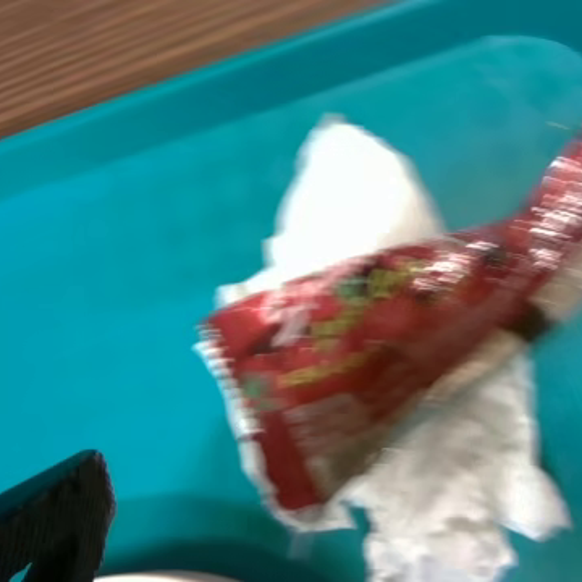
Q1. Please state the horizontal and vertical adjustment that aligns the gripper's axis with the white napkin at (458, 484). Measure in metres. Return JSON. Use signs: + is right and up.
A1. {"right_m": 0.028, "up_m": -0.039}

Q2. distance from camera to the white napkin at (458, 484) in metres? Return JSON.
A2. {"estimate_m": 0.145}

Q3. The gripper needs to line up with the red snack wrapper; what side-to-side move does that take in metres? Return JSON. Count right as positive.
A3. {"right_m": -0.007}

